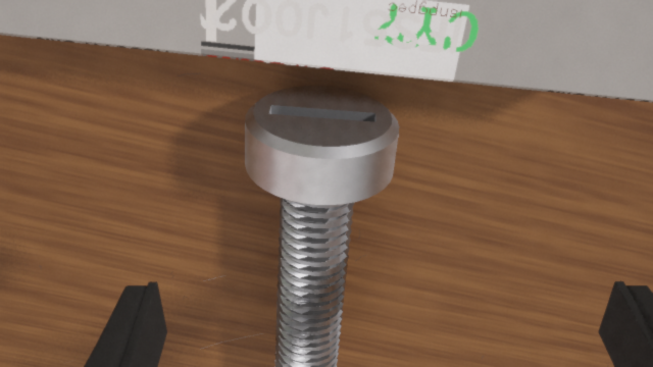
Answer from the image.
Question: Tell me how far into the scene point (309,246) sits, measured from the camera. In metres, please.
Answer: 0.168 metres

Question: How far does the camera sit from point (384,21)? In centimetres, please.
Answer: 12.5 centimetres

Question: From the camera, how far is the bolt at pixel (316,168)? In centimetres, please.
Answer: 14.3 centimetres

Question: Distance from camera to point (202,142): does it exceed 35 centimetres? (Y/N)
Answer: N

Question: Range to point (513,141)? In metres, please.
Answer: 0.180 metres

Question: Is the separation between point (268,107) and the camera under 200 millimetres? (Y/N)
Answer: Y

